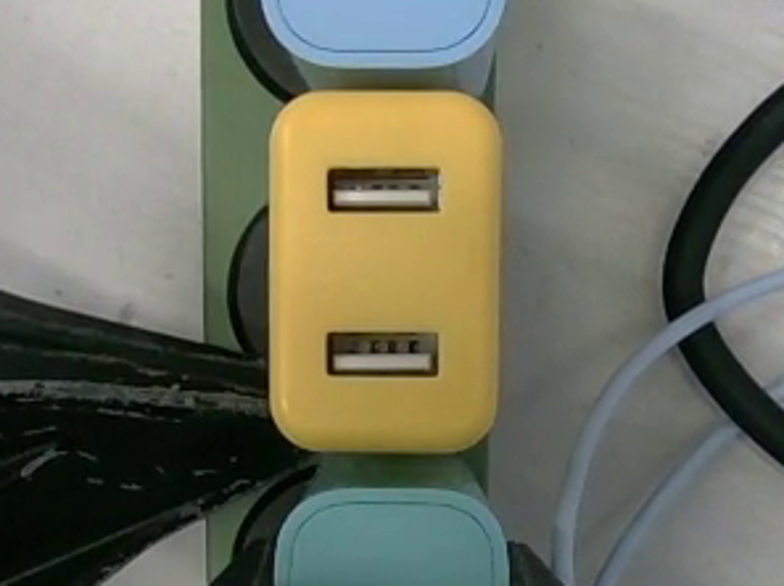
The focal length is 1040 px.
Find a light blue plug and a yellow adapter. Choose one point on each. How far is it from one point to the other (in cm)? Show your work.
Light blue plug: pixel (378, 3), depth ~ 11.3 cm
Yellow adapter: pixel (386, 178), depth ~ 11.4 cm
Offset across the image ~ 1.9 cm
Depth offset = 11.4 - 11.3 = 0.1 cm
Total distance = sqrt(offset across the image**2 + depth offset**2) = sqrt(1.9**2 + 0.1**2) = 1.9 cm
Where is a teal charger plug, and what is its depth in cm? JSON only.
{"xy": [402, 553], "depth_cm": 12.0}
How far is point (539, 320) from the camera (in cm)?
18.4
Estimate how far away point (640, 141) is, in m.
0.175
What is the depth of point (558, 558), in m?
0.183
